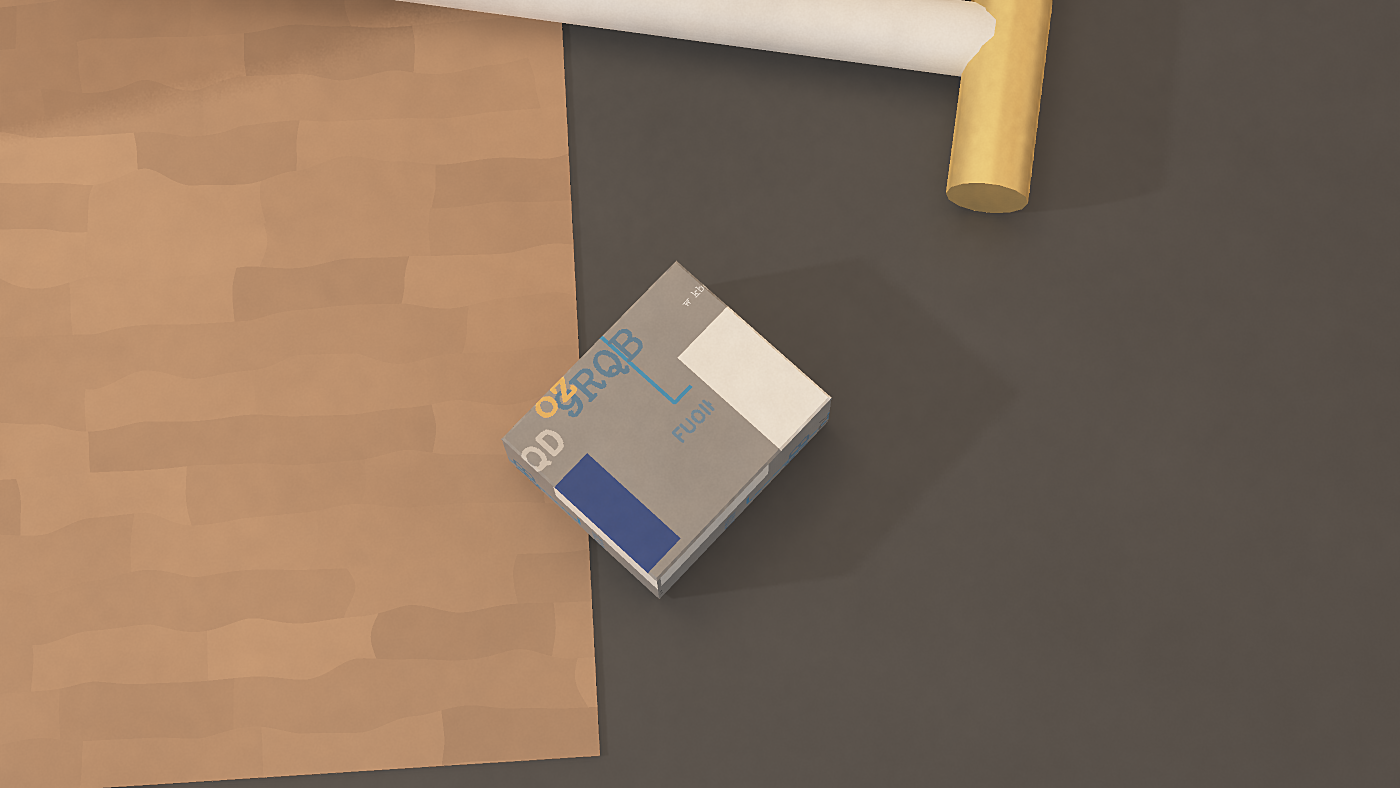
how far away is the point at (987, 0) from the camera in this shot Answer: From where the picture was taken, the point at (987, 0) is about 81.5 cm away.
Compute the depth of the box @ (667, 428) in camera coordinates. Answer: Seen from the camera, the box @ (667, 428) lies at a depth of 77.0 cm.
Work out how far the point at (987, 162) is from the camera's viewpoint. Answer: In camera coordinates, the point at (987, 162) has a depth of 79.7 cm.
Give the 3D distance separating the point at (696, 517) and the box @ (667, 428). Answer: The real-world distance between the point at (696, 517) and the box @ (667, 428) is approximately 3.0 cm.
